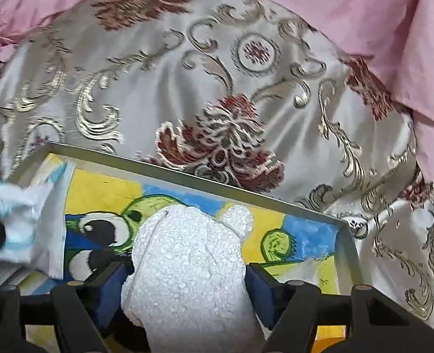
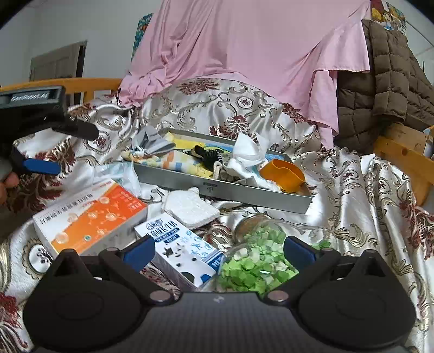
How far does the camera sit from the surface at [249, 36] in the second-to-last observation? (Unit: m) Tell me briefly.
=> 0.400 m.
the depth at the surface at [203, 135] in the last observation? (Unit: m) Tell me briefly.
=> Around 0.548 m.
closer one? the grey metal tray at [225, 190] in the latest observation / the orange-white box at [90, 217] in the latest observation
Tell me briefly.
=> It looks like the orange-white box is nearer.
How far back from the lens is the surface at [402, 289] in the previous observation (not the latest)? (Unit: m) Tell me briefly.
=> The depth is 0.302 m.
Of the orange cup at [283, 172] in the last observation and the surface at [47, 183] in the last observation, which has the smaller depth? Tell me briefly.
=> It's the surface at [47, 183] in the last observation.
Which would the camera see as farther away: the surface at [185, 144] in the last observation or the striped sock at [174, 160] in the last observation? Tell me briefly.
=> It would be the surface at [185, 144] in the last observation.
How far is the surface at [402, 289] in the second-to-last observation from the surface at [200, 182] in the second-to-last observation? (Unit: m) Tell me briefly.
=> Somewhere around 0.270 m.
